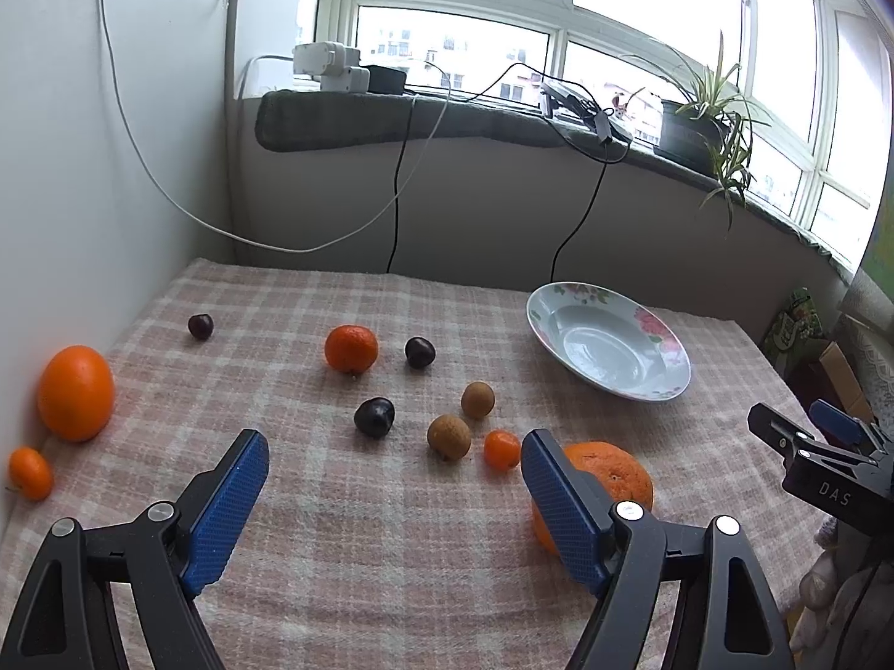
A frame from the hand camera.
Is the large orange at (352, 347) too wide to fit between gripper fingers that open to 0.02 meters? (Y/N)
Y
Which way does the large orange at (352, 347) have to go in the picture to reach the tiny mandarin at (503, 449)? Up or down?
Down
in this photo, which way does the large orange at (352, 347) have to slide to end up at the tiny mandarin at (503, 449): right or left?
Right
